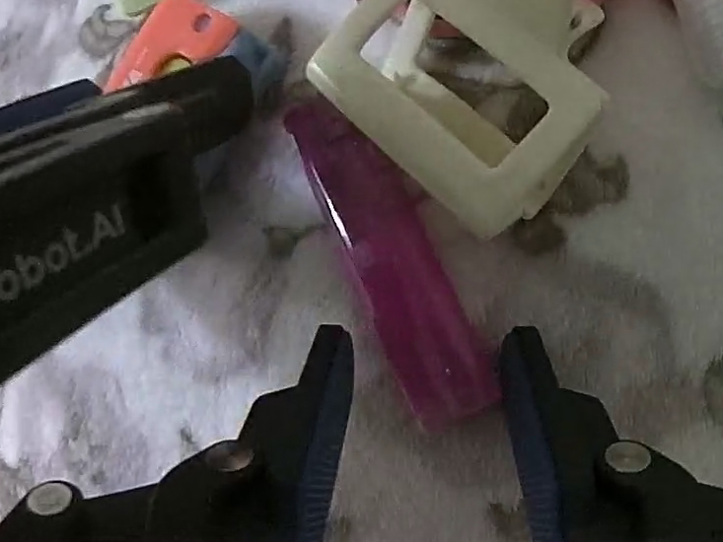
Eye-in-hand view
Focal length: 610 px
Operator: If only the right half of the picture were kept, would the white clip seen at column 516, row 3 be cropped out?
Robot: no
Operator: Which image direction, right or left, takes a centred tool toward the white clip?
Robot: right
